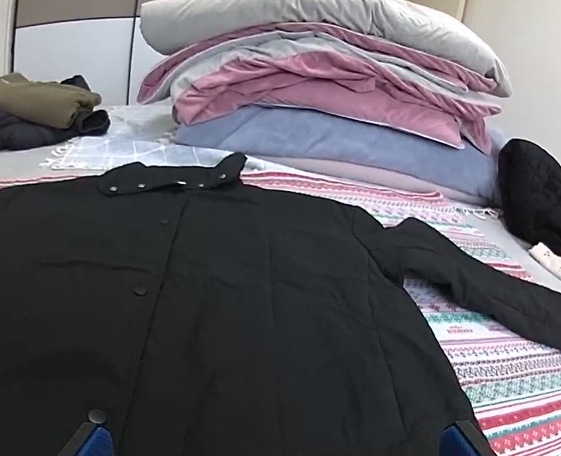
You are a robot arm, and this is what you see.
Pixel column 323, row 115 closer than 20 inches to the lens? no
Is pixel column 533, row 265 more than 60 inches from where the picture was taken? no
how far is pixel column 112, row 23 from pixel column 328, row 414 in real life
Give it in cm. 254
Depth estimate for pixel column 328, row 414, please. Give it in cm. 26
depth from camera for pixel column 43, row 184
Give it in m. 0.60
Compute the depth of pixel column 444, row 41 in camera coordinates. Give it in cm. 82
